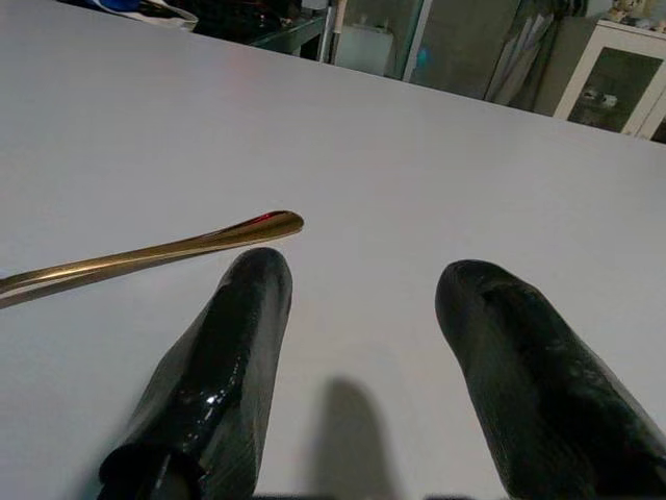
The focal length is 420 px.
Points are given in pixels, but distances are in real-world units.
How far is the point at (x=246, y=339) away from the point at (x=515, y=315)? approx. 0.046 m
Now determine: the point at (x=246, y=339) or the point at (x=87, y=297), which is farther from the camera? the point at (x=87, y=297)
i need the depth for the point at (x=55, y=280) approx. 0.143 m
For this image, determine the depth of the point at (x=128, y=348). approx. 0.127 m
